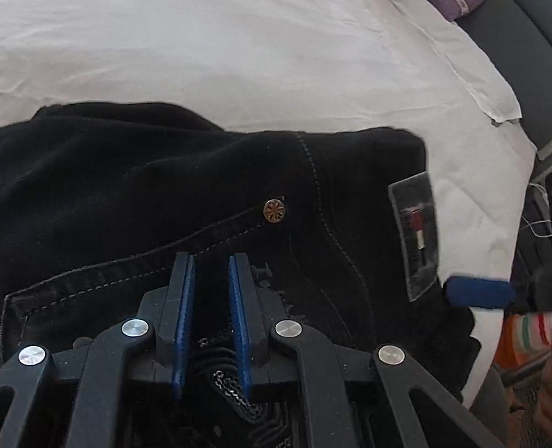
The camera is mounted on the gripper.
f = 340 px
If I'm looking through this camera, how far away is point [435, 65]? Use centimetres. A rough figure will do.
around 81cm

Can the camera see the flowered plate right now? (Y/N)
N

